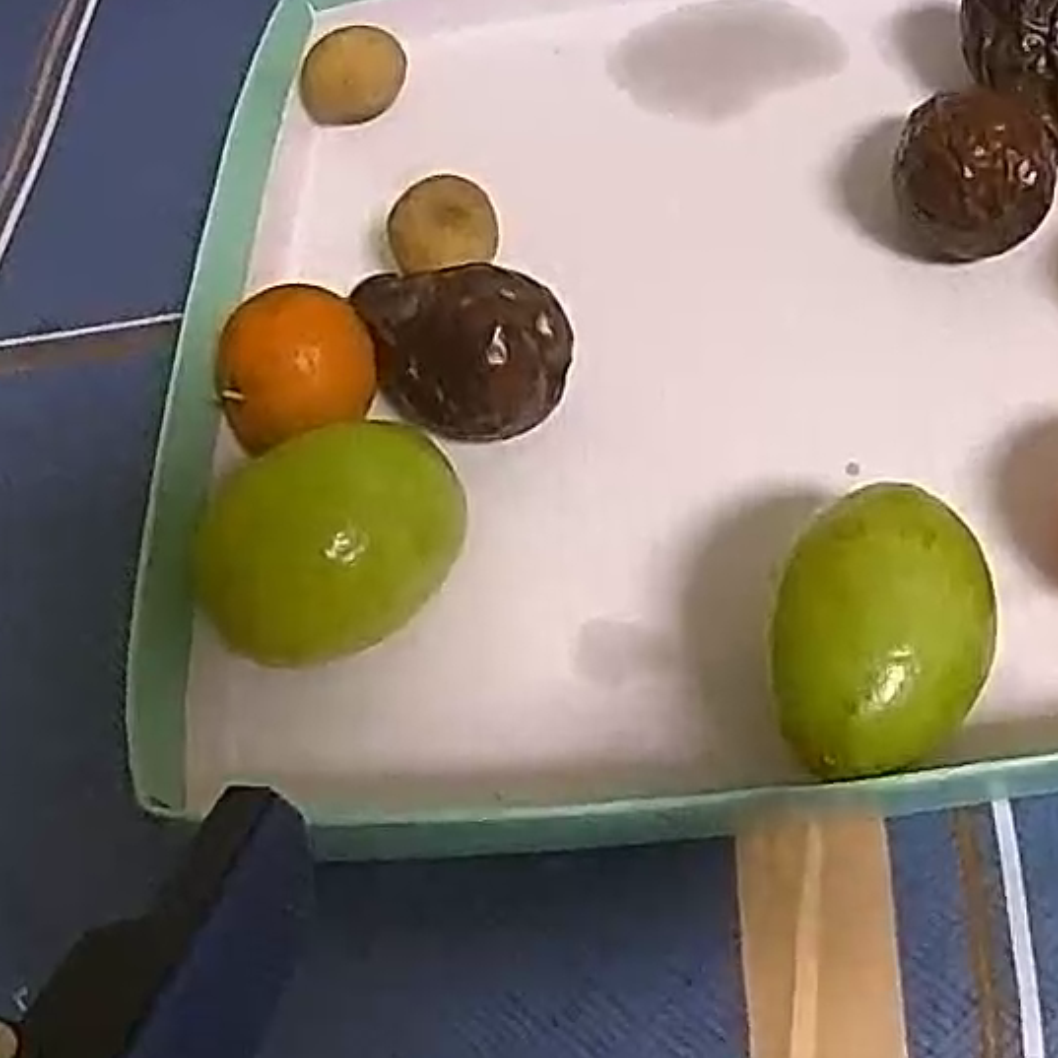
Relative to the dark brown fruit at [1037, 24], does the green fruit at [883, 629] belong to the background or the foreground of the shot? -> The foreground
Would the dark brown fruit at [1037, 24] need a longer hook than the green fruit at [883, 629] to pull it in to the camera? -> Yes
